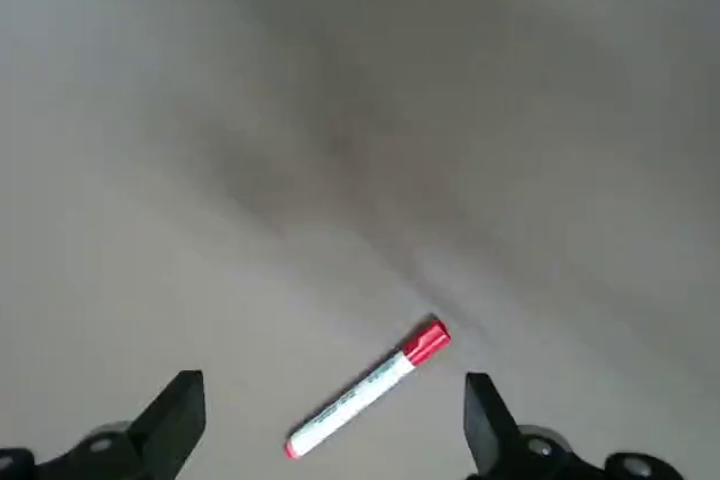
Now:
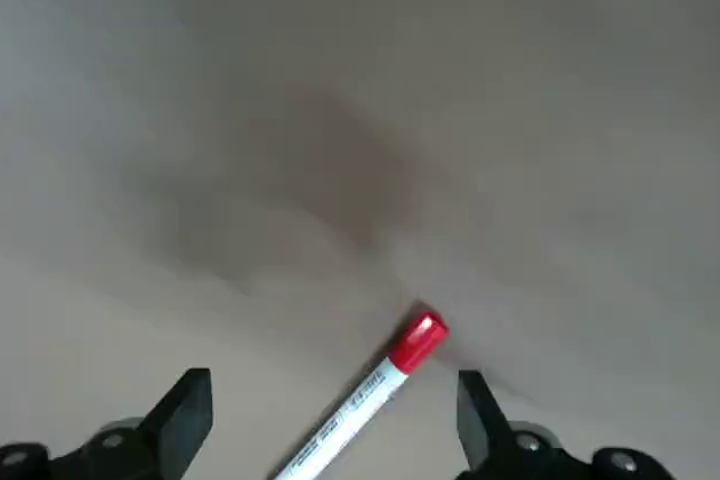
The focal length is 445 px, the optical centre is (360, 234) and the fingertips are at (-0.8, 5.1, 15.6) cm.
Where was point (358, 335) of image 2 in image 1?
[375, 328]
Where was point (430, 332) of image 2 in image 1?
[438, 337]
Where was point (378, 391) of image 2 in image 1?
[390, 375]
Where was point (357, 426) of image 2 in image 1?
[372, 398]
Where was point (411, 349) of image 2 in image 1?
[421, 347]
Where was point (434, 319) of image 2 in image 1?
[442, 327]
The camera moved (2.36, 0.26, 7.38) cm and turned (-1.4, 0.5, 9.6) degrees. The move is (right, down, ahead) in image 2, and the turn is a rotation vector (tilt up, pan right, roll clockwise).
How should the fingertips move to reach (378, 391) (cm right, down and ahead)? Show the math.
In image 1: (390, 375)
Lens distortion: small
Corrected for the turn = (390, 375) rotated by (1.4, -0.5, -9.6) degrees = (408, 356)
Parallax in y = 356 - 391 = -35 px
Pixels from centre = 356 - 234 = 122 px
Depth = (focal length × move down - pixels from centre × move ahead) / parallax = (445 × 0.26 - 122 × 7.38) / (-35) = (115.7 - 900.36) / (-35) = -784.66 / (-35) = 22.4 cm
Right of the camera = (x - centre x) × depth / focal length = (378 - 360) × 22.4 / 445 = 0.9 cm
Down from the camera = (y - centre y) × depth / focal length = (391 - 234) × 22.4 / 445 = 7.9 cm
Offset = (right, down, depth) - fingertips = (0.9, 7.9, 22.4) - (-0.8, 5.1, 15.6) = (1.7, 2.8, 6.8) cm
Would the fingertips close on that exact spot? no
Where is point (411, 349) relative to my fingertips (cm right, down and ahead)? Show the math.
In image 1: (421, 347)
Lens distortion: small
Corrected for the turn = (421, 347) rotated by (1.4, -0.5, -9.6) degrees = (434, 324)
Parallax in y = 324 - 349 = -25 px
Pixels from centre = 324 - 234 = 90 px
Depth = (focal length × move down - pixels from centre × move ahead) / parallax = (445 × 0.26 - 90 × 7.38) / (-25) = (115.7 - 664.2) / (-25) = -548.5 / (-25) = 21.9 cm
Right of the camera = (x - centre x) × depth / focal length = (411 - 360) × 21.9 / 445 = 2.5 cm
Down from the camera = (y - centre y) × depth / focal length = (349 - 234) × 21.9 / 445 = 5.7 cm
Offset = (right, down, depth) - fingertips = (2.5, 5.7, 21.9) - (-0.8, 5.1, 15.6) = (3.3, 0.6, 6.3) cm
Would the fingertips close on that exact spot? no
